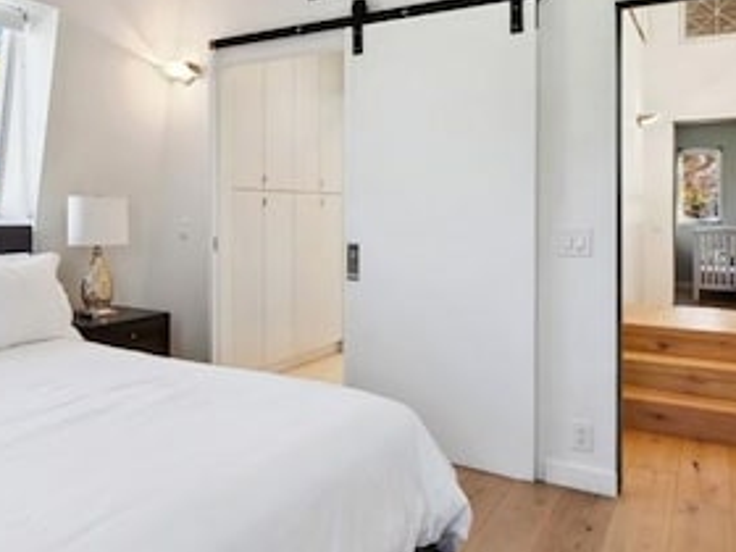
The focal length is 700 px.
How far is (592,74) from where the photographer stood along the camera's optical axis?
11.1 feet

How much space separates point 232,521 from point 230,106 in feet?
11.2

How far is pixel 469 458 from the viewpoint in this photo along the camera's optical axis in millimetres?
3701

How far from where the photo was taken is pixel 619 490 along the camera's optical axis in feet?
11.4

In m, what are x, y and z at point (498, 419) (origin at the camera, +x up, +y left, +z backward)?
(-0.67, -0.57, -3.62)

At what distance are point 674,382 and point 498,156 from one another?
1919 mm

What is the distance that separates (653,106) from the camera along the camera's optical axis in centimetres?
786

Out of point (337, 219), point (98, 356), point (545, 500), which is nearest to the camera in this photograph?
point (98, 356)

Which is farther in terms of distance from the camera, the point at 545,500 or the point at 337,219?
the point at 337,219

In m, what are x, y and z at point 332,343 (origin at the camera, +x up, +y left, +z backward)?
(-0.56, 0.35, -6.07)

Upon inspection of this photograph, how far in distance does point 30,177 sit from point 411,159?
6.71 ft

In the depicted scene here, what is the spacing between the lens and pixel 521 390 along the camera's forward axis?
3548 millimetres

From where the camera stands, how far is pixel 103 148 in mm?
3892

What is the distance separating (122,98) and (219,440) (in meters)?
2.86

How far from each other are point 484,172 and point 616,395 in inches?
44.9

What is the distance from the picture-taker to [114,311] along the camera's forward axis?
3.80m

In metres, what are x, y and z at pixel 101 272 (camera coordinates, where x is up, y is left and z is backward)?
(0.02, 1.49, -3.68)

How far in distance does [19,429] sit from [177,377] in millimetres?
684

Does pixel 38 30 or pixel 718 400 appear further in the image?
pixel 718 400

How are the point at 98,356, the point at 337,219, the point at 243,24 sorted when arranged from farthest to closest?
the point at 337,219 > the point at 243,24 > the point at 98,356

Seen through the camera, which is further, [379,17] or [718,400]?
[718,400]

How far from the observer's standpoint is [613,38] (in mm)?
3365

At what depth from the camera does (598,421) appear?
3506 mm
